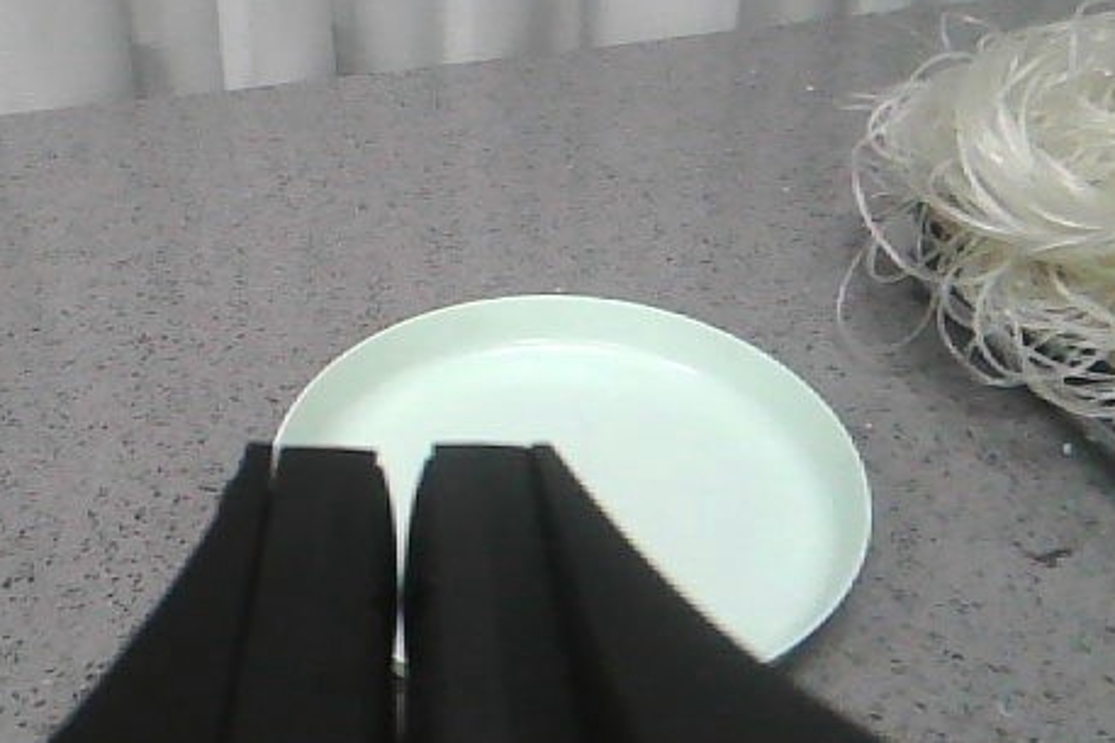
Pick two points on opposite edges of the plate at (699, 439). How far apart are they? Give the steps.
Physical size ≈ 18.1 cm
Edges: (323, 372), (867, 529)
Apparent size = √((867 − 323)² + (529 − 372)²) = 566 px
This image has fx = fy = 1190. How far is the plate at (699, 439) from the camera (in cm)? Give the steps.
Depth = focal length × physical size ÷ apparent size = 1190 × 18.1 ÷ 566 = 38.1 cm
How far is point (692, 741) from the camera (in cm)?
6.9
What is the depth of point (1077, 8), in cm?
73.7
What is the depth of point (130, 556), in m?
0.376
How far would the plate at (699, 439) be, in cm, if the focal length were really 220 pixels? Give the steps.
Depth = focal length × physical size ÷ apparent size = 220 × 18.1 ÷ 566 = 7.0 cm
